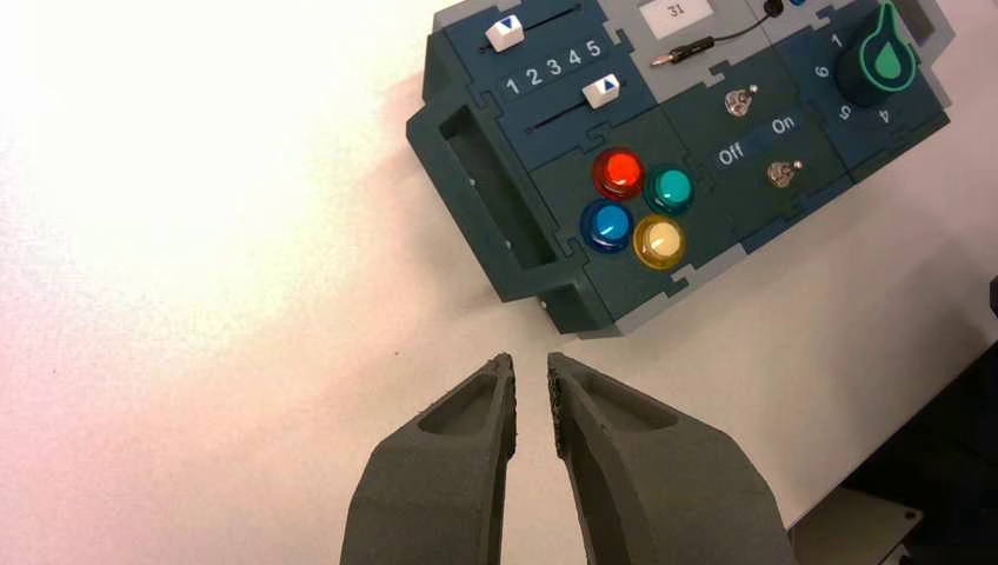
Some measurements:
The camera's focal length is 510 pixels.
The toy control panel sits 30 cm from the camera.
